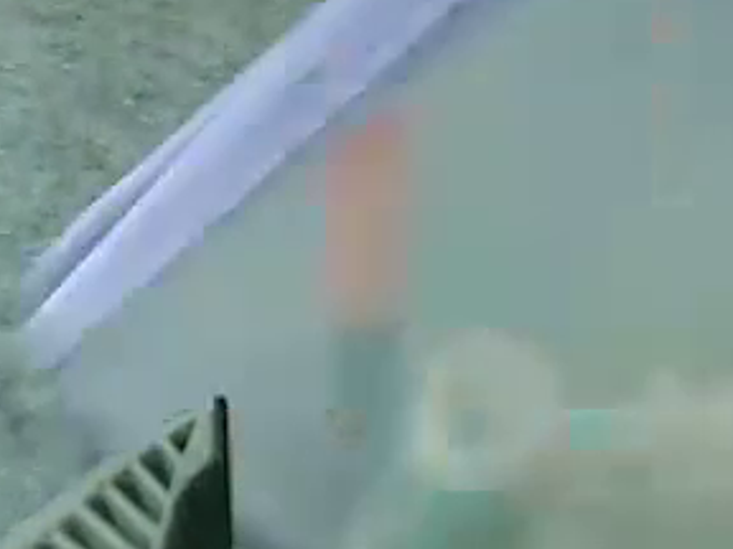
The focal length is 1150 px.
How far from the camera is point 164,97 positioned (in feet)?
1.110

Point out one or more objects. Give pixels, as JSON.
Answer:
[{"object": "pouch", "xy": [607, 222]}]

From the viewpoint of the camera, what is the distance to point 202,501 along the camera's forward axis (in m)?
0.107

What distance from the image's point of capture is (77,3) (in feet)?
1.141

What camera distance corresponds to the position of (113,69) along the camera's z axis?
339 mm
